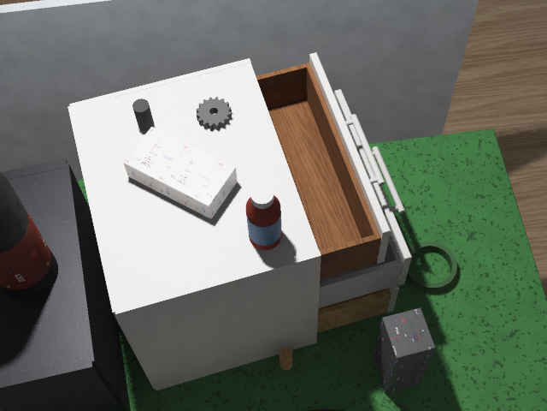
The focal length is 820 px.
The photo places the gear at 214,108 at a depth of 4 feet.
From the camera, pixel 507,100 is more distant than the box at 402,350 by 5 feet.
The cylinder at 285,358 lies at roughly 5 feet from the camera.
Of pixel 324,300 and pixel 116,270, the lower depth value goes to pixel 116,270.
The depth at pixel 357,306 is 5 feet.
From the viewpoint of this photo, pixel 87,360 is 4 feet away.
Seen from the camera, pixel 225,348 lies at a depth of 4 feet.
